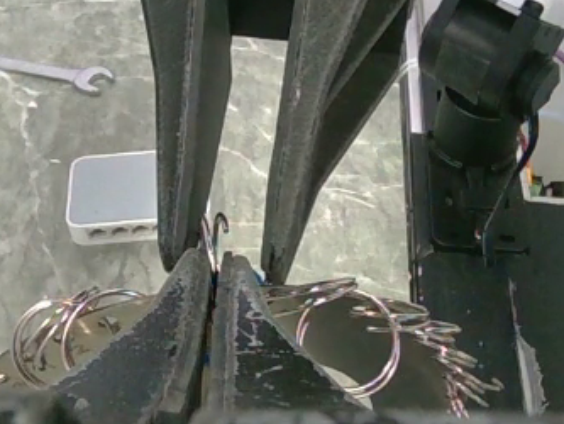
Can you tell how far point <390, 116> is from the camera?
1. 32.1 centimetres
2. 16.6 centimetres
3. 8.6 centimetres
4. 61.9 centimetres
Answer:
4
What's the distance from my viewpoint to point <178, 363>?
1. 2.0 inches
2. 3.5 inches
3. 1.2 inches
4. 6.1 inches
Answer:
2
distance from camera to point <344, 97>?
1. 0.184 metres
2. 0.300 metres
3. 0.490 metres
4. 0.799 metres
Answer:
1
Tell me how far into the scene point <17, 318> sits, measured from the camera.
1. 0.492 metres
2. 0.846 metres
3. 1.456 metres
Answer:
1
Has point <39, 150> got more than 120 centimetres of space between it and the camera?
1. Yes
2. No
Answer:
2
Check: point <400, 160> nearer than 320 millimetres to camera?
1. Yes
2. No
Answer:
2
